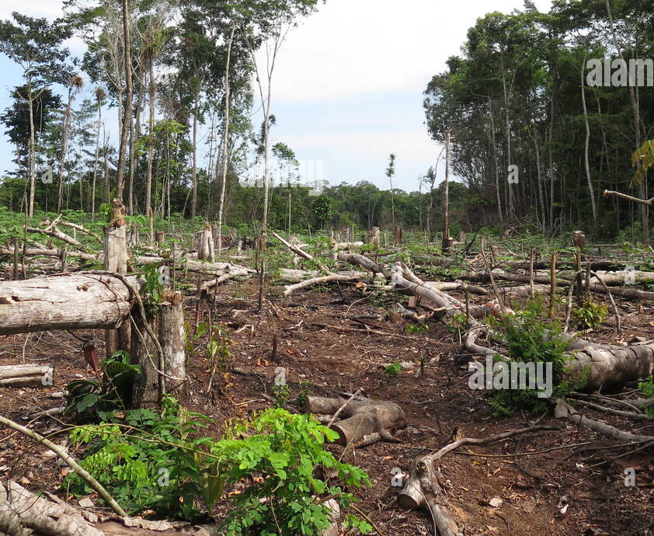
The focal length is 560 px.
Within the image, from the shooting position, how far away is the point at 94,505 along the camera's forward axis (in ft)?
8.92

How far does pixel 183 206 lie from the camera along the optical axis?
32.1m

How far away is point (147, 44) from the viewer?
21347 mm

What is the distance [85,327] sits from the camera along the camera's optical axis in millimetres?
3559

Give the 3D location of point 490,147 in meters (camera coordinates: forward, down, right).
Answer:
(38.70, -8.29, 11.08)

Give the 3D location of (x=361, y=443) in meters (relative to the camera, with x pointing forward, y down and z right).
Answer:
(4.22, 1.25, 0.23)

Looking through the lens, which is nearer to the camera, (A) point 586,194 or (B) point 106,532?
(B) point 106,532

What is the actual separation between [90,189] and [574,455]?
36.4m

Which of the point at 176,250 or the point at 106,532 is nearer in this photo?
the point at 106,532

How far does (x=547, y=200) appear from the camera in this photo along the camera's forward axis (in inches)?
1344

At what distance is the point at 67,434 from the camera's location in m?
3.69

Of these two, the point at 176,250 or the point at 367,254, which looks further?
the point at 367,254

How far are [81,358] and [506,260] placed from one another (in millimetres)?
9233

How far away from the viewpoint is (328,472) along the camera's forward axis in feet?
12.1

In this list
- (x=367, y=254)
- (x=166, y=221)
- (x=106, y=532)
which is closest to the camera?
(x=106, y=532)

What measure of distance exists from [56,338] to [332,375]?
3235 mm

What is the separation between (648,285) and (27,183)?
30.4 meters

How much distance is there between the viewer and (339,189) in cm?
5558

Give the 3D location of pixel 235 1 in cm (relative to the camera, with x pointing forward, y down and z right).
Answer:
(2700, -1353, -464)

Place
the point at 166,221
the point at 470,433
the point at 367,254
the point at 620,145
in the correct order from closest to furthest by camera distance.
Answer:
the point at 470,433 → the point at 367,254 → the point at 166,221 → the point at 620,145

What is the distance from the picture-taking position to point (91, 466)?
9.50ft

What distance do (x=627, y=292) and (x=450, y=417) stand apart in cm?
570

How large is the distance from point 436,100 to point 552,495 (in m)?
39.7
